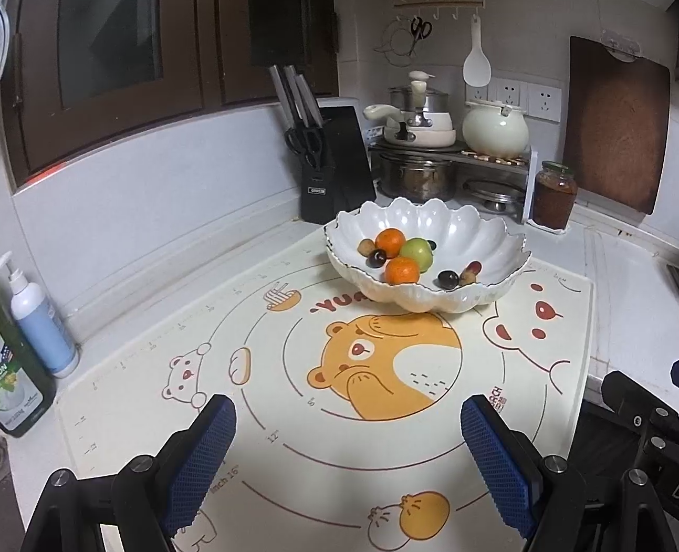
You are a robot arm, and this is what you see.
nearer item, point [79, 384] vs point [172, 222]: point [79, 384]
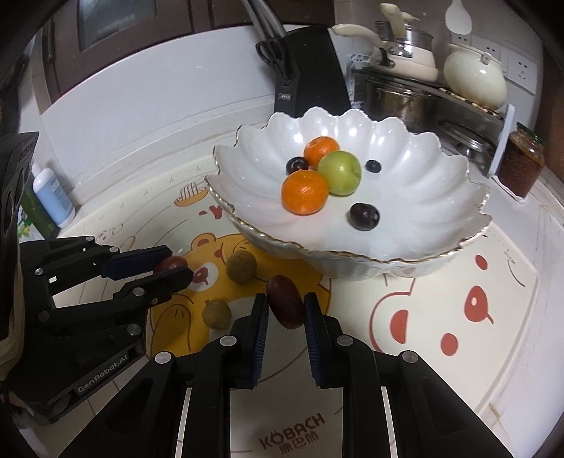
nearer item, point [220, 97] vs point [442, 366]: point [442, 366]
